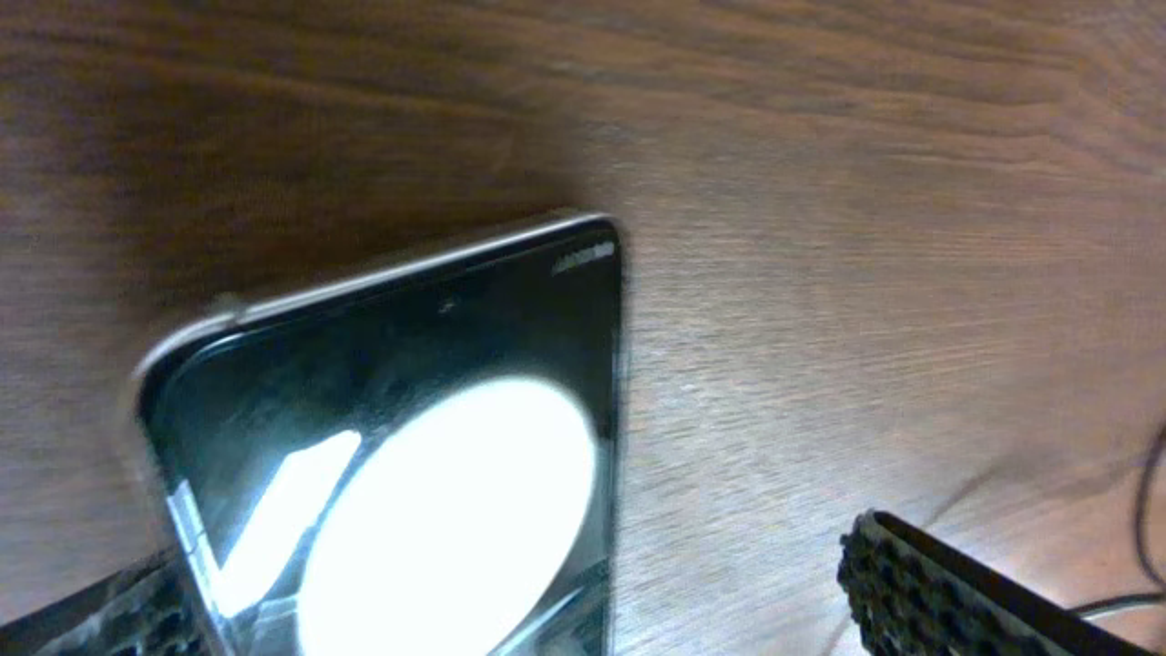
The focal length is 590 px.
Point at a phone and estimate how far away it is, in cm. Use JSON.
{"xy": [378, 410], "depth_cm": 7.8}
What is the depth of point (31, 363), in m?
0.072
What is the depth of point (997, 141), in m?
0.151
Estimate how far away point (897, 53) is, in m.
0.122
